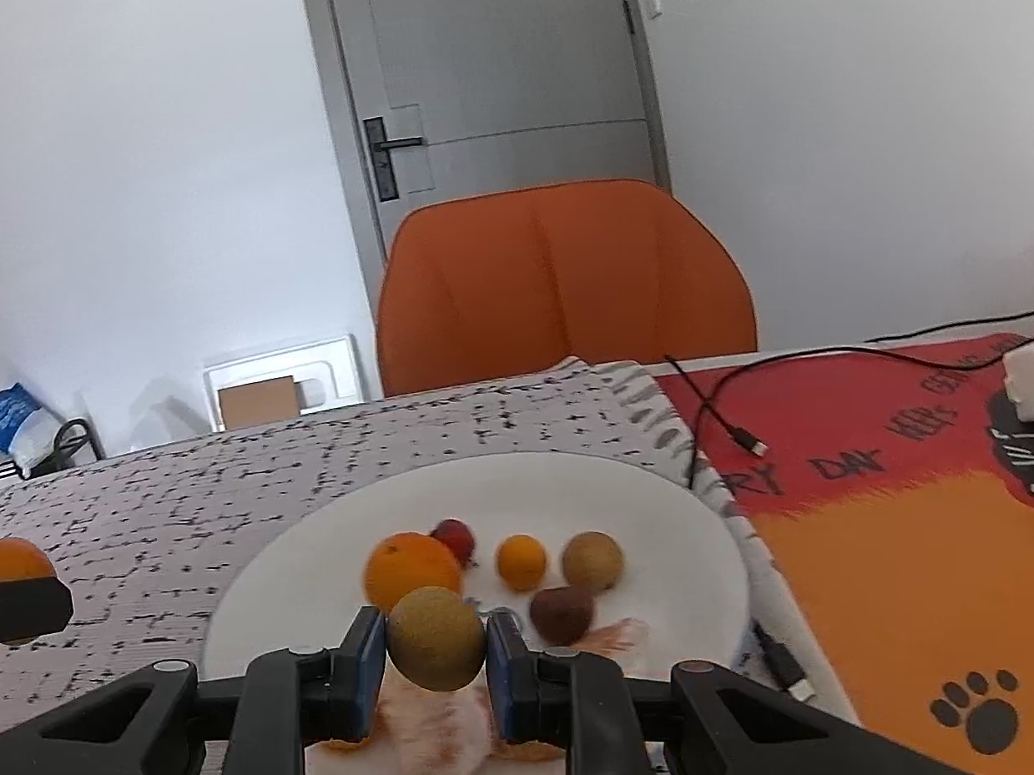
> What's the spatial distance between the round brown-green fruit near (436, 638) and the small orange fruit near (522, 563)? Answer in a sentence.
It comes to 14.1 centimeters.
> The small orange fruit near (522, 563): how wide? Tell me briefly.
Looks like 2.2 centimeters.
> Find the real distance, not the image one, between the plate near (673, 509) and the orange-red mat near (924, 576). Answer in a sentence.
It's about 13.4 centimeters.
